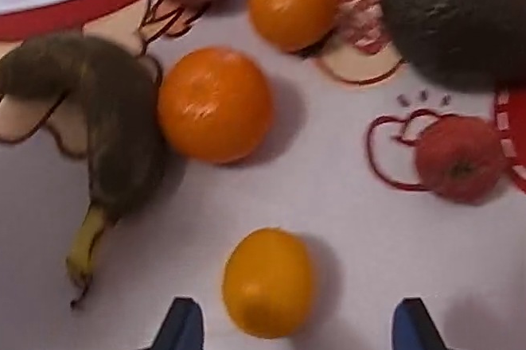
Operator: If you cut out the small orange near (269, 282) and the dark avocado and pasted them in a row reversing their left-to-right order, which would be leftmost, the dark avocado or the small orange near (269, 282)?
Robot: the dark avocado
Operator: Discarding the one that sits lower in the picture, which of the little red fruit near (457, 157) or the small orange near (269, 282) is kept?
Robot: the little red fruit
Operator: Moving a pointer rightward across the image, is the small orange near (269, 282) reached after the dark avocado?
Robot: no
Operator: If objects were handed over in order from the top of the image to the bottom, which of the dark avocado or the little red fruit near (457, 157) would be handed over last?
Robot: the little red fruit
